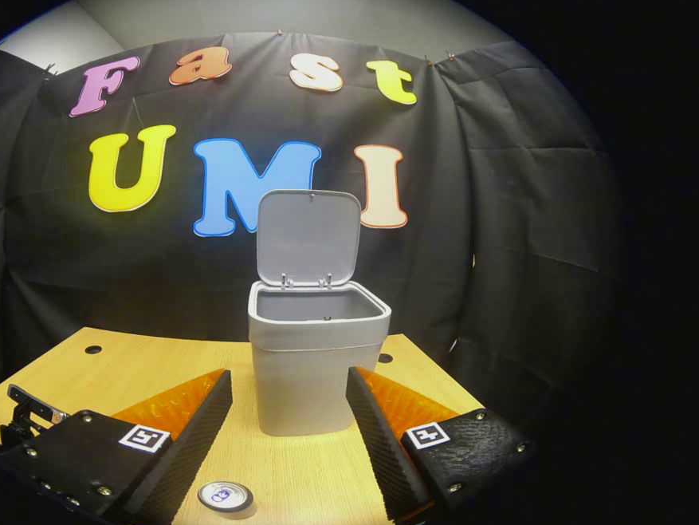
Could you estimate how far the surface at (316,199) is from the camera (cm)?

about 43.4 cm

Estimate depth: the bin at (308,363). (Unit: cm)

about 30.3 cm

How far apart, point to point, are the bin at (308,363) and the surface at (147,98) (cm)?

about 91.1 cm

How far away from the viewer does the surface at (477,241) sit (cm)?

about 83.9 cm

How far is the surface at (84,188) away from the surface at (316,199) (cm)?

about 70.8 cm

